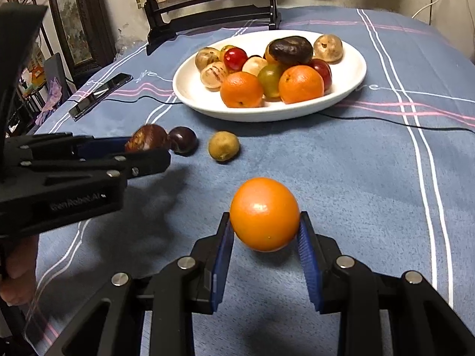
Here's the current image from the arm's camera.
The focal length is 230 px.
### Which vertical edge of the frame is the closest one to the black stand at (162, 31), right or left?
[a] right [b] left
[b]

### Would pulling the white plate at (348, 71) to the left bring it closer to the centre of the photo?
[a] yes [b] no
[a]

